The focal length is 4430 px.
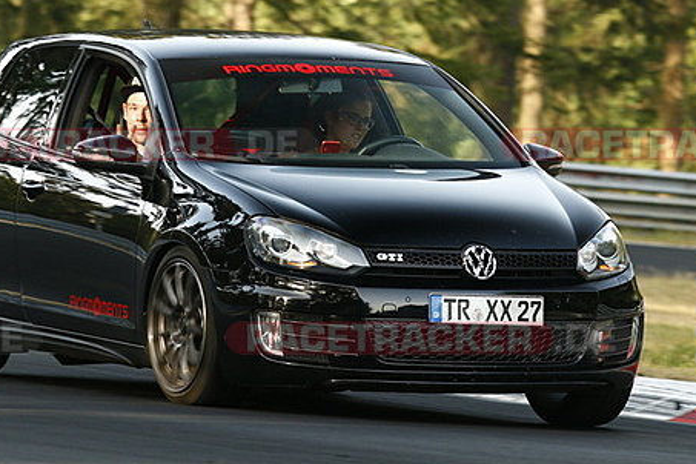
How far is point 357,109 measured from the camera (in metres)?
19.9

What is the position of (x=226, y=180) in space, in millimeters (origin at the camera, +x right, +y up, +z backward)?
(-495, 210, -18104)

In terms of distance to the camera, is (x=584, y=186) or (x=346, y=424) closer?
(x=346, y=424)

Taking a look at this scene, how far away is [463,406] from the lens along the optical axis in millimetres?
20832

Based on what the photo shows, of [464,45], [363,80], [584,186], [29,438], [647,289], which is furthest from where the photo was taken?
[464,45]

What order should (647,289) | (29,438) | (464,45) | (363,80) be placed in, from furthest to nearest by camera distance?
(464,45), (647,289), (363,80), (29,438)

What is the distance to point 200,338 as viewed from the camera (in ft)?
58.7

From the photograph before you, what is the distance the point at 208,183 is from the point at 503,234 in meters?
1.27

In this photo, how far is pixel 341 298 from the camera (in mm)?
17319

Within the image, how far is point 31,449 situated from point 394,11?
49.0 m

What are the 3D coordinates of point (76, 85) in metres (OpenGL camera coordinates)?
(-1.28, 0.69, -20.86)

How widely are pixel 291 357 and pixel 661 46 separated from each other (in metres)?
45.4

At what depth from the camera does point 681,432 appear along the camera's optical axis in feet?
62.3

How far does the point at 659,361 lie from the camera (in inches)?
1083

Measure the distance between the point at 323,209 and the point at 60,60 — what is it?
4091 mm

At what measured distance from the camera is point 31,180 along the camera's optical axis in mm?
20433

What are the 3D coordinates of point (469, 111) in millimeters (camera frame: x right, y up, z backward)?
(571, 567, -20848)

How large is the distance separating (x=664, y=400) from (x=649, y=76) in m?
41.5

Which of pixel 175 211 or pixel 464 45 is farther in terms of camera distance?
pixel 464 45

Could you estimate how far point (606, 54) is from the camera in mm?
62517

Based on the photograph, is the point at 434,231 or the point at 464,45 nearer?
the point at 434,231

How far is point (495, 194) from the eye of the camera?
1852 cm

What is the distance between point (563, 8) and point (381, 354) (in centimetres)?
4772
